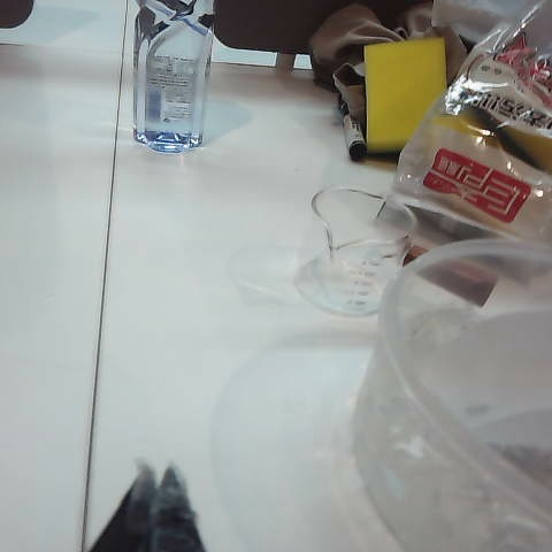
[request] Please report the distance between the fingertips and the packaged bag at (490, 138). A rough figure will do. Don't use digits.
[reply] thirteen inches
